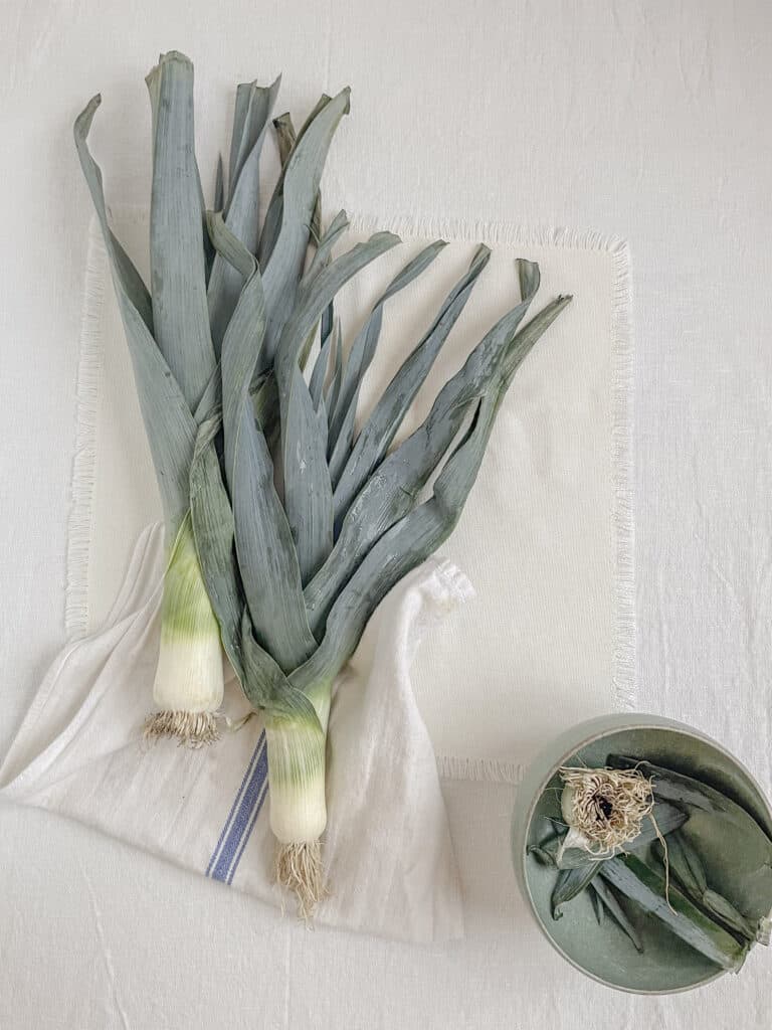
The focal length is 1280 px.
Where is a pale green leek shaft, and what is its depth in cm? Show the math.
Location: (188, 636)
Endpoints: (184, 520), (193, 712)
Size in pixels = sqrt((193 - 184)^2 + (712 - 520)^2) = 192 px
Real size: about 12.5 cm
Distance from the camera = focal length * real size / size in pixels = 1280 * 12.5 / 192 = 83.3 cm
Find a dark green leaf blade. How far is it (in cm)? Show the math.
Location: (145, 355)
Endpoints: (83, 112), (173, 538)
Size in pixels = sqrt((173 - 83)^2 + (538 - 112)^2) = 435 px
Real size: about 29.1 cm
Distance from the camera = focal length * real size / size in pixels = 1280 * 29.1 / 435 = 85.6 cm
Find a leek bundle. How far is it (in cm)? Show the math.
Location: (285, 437)
Endpoints: (254, 84), (316, 900)
Size in pixels = sqrt((316 - 254)^2 + (900 - 84)^2) = 818 px
Real size: about 54.9 cm
Distance from the camera = focal length * real size / size in pixels = 1280 * 54.9 / 818 = 85.9 cm
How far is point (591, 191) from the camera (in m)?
0.953
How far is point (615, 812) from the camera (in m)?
0.789
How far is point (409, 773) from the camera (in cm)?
84.7
